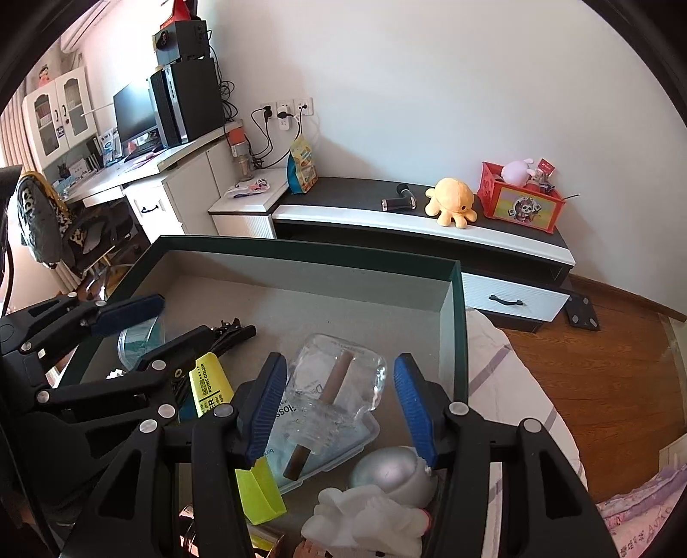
How much farther into the scene does the surface at (366, 203) lie than the surface at (308, 501) (inches)?
32.6
Depth comparison between the surface at (330, 151) and the surface at (142, 168): which is farther?
surface at (330, 151)
From where the camera is, is the surface at (191, 192) the more distant one compared to the surface at (326, 136)? Return a boolean.
False
How far are the surface at (366, 203) and the surface at (191, 192) from each other (inches)?
27.0
Range to the surface at (199, 197) (inches)?
36.4
So how far is the surface at (142, 168) from the surface at (308, 501) (inches)?
43.3
Estimate how far the surface at (326, 136) lies from the surface at (199, 197) in the physical scene. I need it in inches.
23.5
